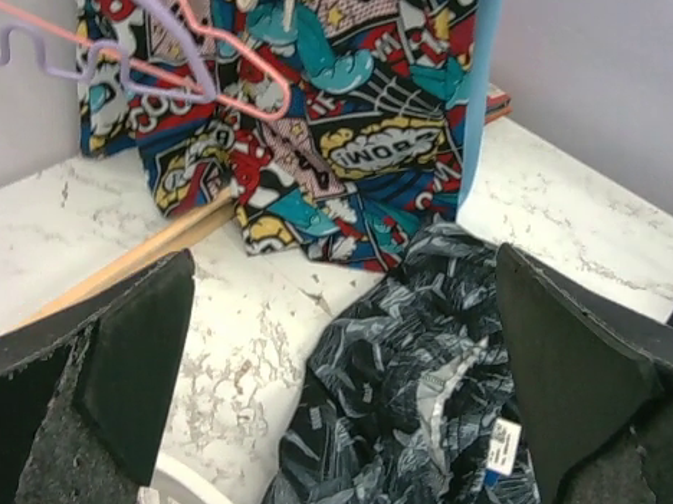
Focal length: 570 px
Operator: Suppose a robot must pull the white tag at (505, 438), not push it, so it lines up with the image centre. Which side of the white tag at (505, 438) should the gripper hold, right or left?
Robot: Left.
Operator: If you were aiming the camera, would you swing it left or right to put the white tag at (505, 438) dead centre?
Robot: Right.
